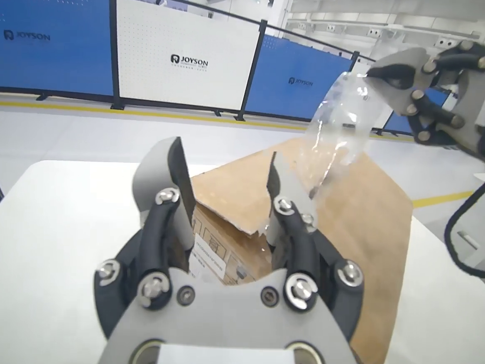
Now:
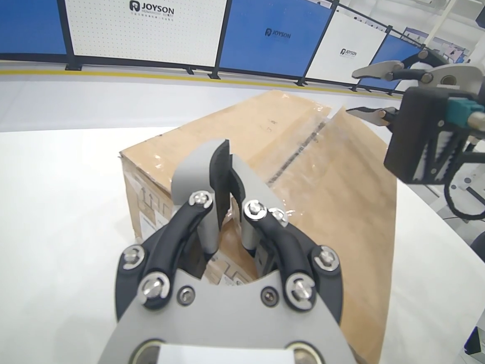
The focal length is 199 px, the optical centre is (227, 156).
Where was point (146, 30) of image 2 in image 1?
[182, 78]
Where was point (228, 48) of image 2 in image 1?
[253, 94]
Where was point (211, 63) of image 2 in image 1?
[238, 107]
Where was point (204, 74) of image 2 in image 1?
[230, 116]
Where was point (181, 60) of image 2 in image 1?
[211, 103]
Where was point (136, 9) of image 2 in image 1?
[176, 61]
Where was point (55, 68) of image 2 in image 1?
[102, 106]
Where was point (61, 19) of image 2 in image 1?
[113, 67]
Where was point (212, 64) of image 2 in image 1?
[238, 107]
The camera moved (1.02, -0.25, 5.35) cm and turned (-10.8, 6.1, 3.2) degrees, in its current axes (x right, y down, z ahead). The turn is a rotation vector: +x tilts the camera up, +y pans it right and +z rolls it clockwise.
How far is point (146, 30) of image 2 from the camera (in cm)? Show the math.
Same point in image 1: (182, 78)
Lens distortion: small
With the camera's turn undone = (182, 78) rotated by (10.8, -6.1, -3.2) degrees = (147, 31)
Shift in x = 147 - 146 = 1 px, too small to triangulate
Depth ~ 195.0 cm
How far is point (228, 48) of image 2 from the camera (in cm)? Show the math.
Same point in image 1: (253, 94)
Lens distortion: small
With the camera's turn undone = (253, 94) rotated by (10.8, -6.1, -3.2) degrees = (228, 49)
Shift in y = 49 - 48 = 1 px, too small to triangulate
Depth ~ 239.5 cm
